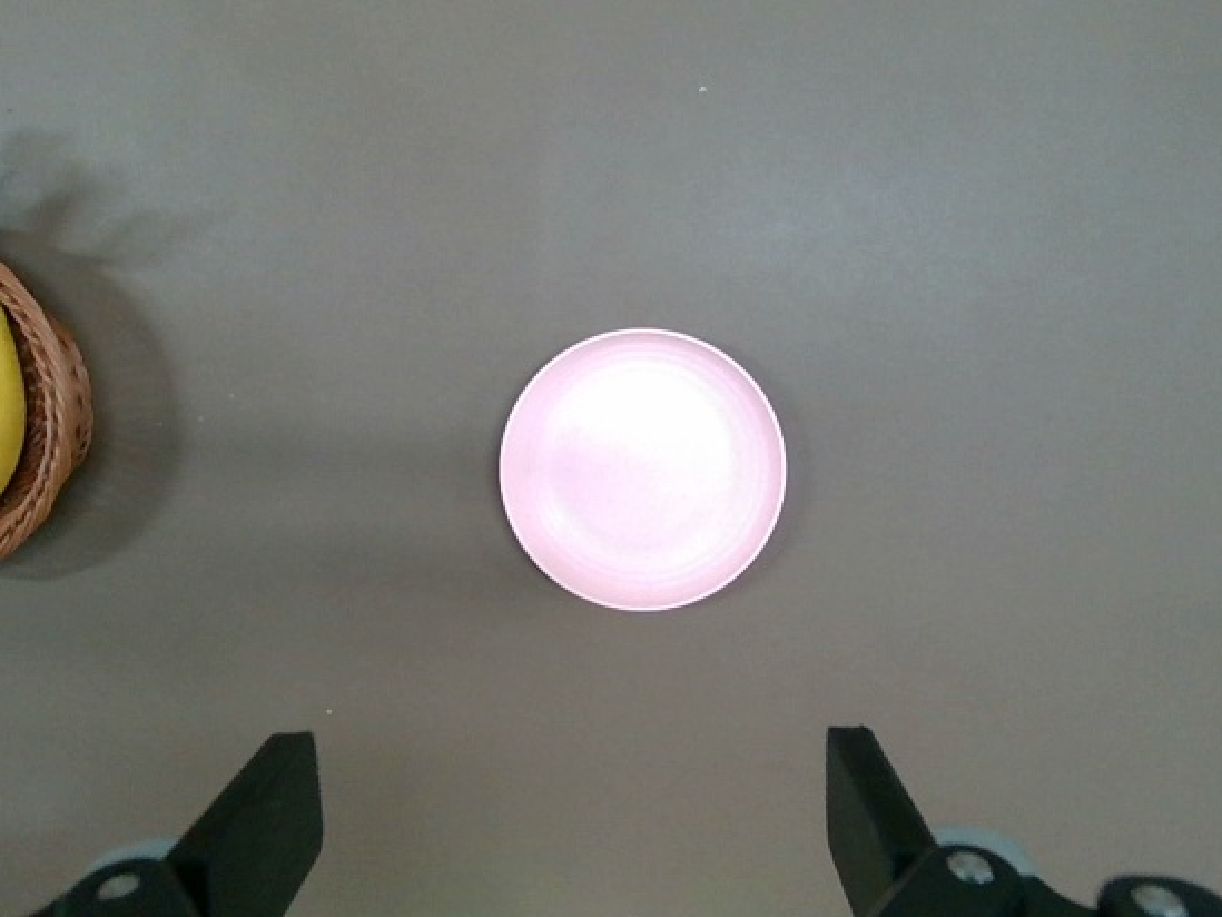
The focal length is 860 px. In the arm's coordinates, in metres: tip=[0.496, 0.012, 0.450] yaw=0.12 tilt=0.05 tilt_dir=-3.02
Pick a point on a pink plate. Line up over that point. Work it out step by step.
Pink plate: pixel (646, 470)
Where the gripper would land: (641, 444)
Gap right in the picture ≈ 0.004 m
Gap up in the picture ≈ -0.020 m
Picture right, in the arm's axes = (cos(yaw), sin(yaw)) = (cos(0.12), sin(0.12)) = (0.993, 0.120)
Picture up, in the arm's axes = (-sin(yaw), cos(yaw)) = (-0.120, 0.993)
Move = gap right · picture right + gap up · picture up = 0.004 · (0.993, 0.120) + (-0.020) · (-0.120, 0.993) = (0.006, -0.019) m
Target = tip + move = (0.496, 0.012) + (0.006, -0.019) = (0.502, -0.007) m
Length of the move = √(0.006² + (-0.019)²) = 0.01992 m
Lined up already (within 0.02 m)? 0.01992 < 0.02, so yes
